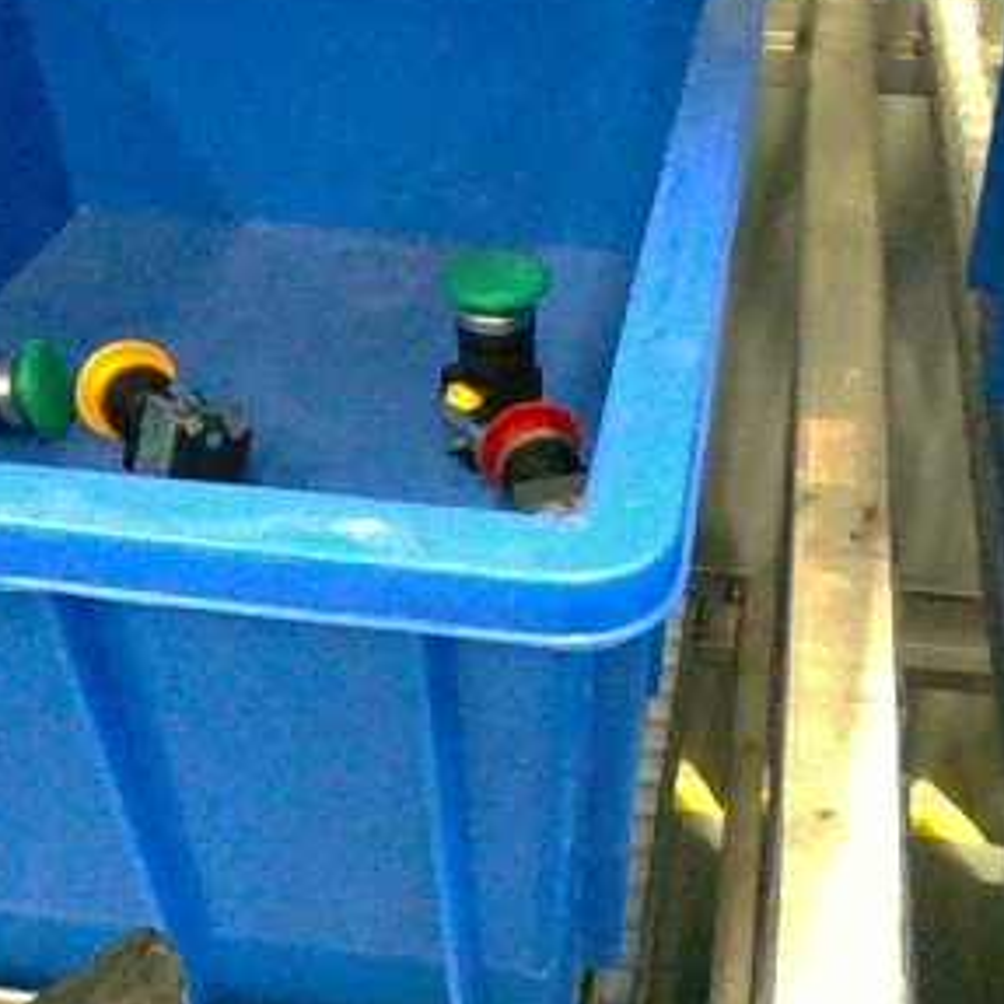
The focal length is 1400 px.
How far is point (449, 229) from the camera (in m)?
0.68
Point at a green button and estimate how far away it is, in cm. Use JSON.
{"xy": [502, 285], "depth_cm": 53.2}
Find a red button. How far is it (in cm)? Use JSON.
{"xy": [536, 453], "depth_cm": 50.5}
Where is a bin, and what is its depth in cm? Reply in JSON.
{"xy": [204, 550], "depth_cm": 22.5}
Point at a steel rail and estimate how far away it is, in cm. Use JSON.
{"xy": [837, 536], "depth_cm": 45.7}
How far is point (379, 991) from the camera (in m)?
0.34
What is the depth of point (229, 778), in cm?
28.5
